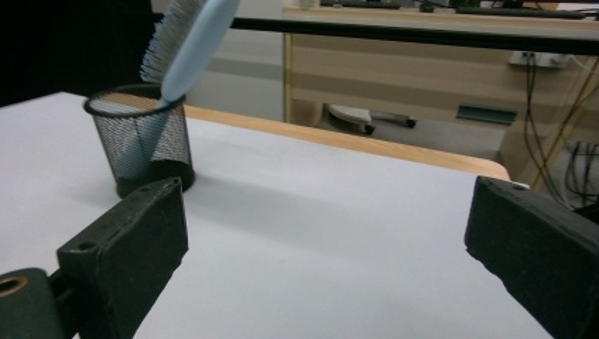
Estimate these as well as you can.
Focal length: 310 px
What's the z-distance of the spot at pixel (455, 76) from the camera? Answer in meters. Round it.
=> 1.2
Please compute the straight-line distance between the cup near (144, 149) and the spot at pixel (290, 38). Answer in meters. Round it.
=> 1.3
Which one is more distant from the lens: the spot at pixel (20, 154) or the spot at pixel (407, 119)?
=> spot at pixel (407, 119)
